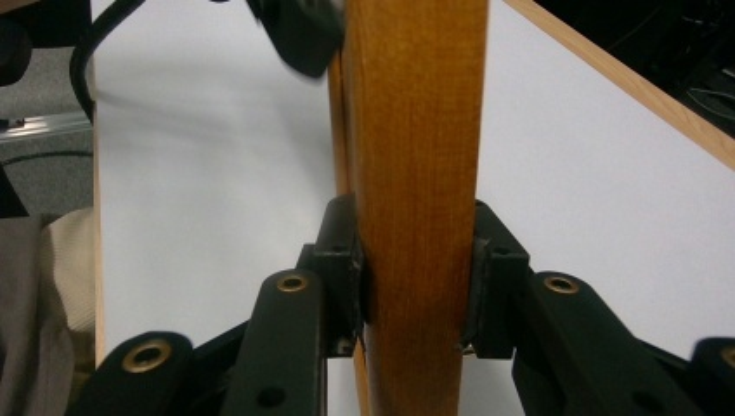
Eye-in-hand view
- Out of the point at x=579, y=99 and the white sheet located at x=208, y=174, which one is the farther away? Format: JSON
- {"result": "point at x=579, y=99"}
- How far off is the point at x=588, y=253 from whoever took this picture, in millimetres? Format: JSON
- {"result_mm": 265}
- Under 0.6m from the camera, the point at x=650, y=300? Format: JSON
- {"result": true}
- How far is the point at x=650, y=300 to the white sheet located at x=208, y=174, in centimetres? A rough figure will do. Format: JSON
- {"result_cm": 32}
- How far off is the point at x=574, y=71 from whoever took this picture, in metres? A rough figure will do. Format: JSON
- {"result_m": 0.43}
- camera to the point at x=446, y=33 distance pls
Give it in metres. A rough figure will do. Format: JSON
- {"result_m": 0.06}
